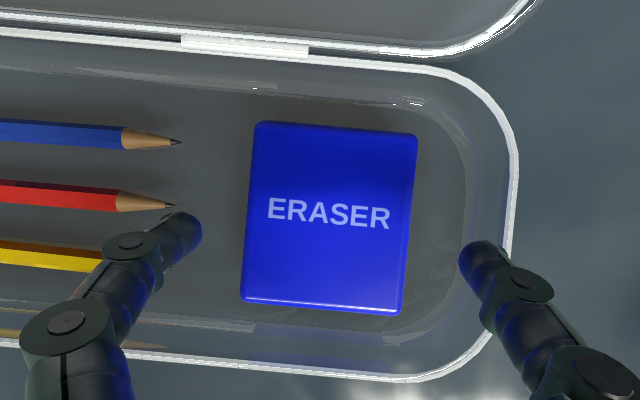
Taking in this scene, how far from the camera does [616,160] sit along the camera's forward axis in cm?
12.9

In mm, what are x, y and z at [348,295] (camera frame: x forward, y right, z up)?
(108, 8, -28)

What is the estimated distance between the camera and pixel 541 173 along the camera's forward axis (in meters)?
0.129

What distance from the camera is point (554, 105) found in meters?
0.129

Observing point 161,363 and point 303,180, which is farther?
point 161,363

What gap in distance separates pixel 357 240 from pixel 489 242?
0.036 metres

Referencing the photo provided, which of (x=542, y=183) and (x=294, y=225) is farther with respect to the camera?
(x=542, y=183)

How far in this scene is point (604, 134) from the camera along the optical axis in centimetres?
12.9

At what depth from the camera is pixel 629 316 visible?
0.130 meters

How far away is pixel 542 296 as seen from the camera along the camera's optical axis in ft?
0.231

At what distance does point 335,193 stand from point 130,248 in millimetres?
56

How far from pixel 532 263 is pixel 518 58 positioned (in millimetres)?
73

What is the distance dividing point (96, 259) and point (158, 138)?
1.76 inches

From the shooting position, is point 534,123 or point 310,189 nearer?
point 310,189

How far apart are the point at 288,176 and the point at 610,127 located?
0.380 feet

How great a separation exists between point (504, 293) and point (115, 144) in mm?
120

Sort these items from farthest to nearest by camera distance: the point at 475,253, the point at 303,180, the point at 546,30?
the point at 546,30 > the point at 303,180 > the point at 475,253

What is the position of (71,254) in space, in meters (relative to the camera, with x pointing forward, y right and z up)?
(0.121, -0.082, -0.018)

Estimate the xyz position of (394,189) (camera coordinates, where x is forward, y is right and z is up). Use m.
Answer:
(0.108, 0.022, 0.003)

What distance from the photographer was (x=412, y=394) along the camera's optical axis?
13.1 centimetres

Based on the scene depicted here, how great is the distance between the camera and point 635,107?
0.129 meters

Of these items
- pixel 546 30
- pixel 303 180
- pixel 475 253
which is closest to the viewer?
pixel 475 253

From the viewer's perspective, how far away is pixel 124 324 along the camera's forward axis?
61mm
